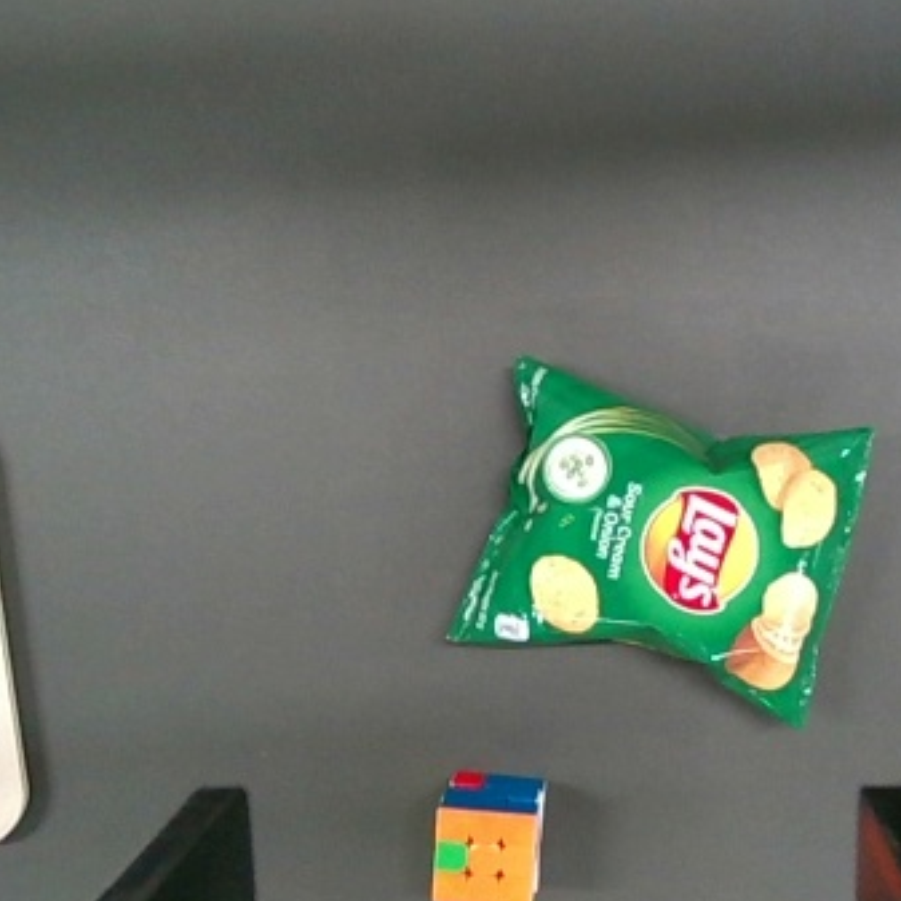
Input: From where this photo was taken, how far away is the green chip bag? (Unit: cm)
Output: 53.3
